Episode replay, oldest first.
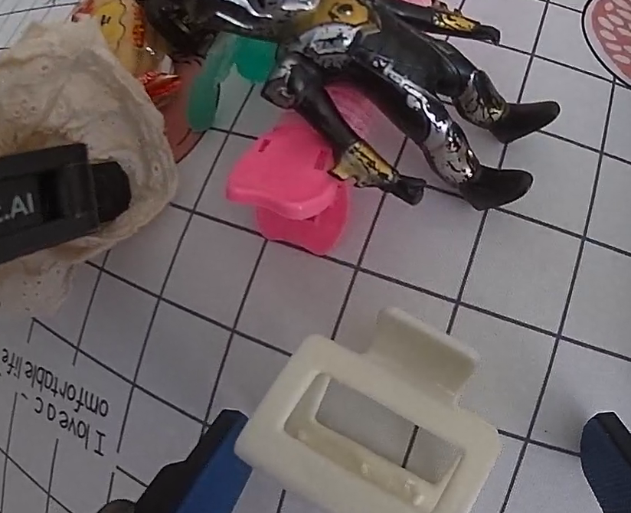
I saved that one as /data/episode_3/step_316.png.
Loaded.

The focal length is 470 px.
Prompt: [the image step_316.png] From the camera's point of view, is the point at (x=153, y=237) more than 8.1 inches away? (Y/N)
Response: N.

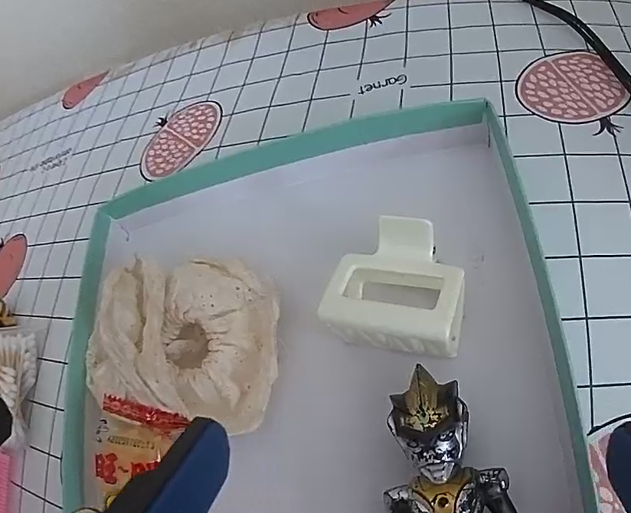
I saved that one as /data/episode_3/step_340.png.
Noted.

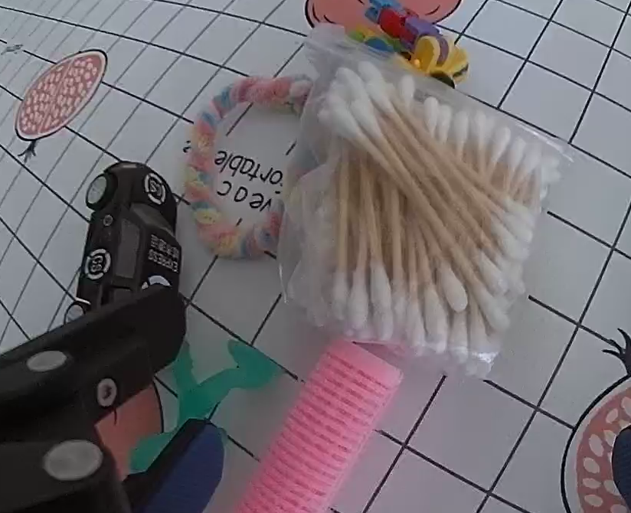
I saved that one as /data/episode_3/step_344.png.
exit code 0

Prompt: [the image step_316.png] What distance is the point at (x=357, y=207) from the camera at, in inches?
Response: About 5.3 inches.

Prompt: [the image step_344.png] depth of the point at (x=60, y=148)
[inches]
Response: About 8.9 inches.

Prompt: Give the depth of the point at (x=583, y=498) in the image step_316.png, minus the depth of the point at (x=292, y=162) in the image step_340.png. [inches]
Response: -6.1 inches.

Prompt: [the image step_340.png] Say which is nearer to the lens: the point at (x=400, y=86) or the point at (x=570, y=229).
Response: The point at (x=570, y=229).

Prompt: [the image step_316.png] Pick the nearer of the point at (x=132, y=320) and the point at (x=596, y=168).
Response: The point at (x=596, y=168).

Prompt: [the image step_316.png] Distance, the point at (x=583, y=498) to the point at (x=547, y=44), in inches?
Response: About 5.8 inches.

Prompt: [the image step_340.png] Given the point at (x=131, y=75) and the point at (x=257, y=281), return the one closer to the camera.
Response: The point at (x=257, y=281).

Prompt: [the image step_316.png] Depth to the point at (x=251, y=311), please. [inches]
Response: About 5.3 inches.

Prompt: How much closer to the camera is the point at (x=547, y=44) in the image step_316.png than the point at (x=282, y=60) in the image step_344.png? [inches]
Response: 2.3 inches.

